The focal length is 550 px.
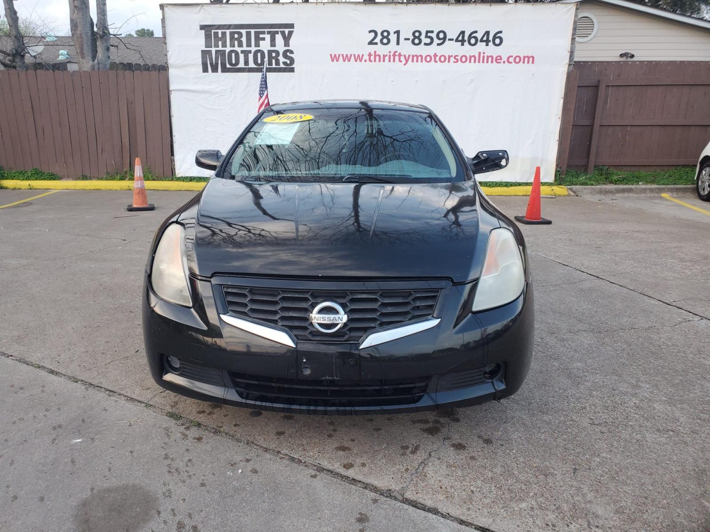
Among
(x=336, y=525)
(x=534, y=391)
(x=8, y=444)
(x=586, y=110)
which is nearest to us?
(x=336, y=525)

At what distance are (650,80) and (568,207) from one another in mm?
3550

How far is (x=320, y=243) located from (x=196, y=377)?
796 mm

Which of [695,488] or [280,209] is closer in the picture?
[695,488]

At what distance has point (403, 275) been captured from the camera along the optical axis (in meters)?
2.29

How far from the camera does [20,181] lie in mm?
10469

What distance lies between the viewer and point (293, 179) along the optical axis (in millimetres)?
3322

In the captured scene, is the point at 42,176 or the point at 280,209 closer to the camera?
the point at 280,209

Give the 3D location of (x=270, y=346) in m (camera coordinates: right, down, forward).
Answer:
(-0.34, 0.32, 2.21)

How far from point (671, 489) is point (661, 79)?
1010cm

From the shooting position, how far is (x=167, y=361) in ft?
8.13

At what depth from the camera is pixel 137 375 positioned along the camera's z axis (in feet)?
10.4

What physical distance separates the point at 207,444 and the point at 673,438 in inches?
86.4

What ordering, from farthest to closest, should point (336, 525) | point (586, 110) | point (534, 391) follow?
1. point (586, 110)
2. point (534, 391)
3. point (336, 525)

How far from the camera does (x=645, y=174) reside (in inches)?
420

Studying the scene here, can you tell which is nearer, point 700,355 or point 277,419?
point 277,419

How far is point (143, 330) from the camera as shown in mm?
2520

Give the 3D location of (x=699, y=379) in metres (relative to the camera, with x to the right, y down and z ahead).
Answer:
(2.00, 0.66, 3.20)

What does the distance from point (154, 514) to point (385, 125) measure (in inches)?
112

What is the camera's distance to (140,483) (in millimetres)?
2279

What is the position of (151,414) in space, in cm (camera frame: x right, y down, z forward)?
(-103, 75, 279)

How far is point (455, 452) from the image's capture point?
8.27 feet

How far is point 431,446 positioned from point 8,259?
489cm
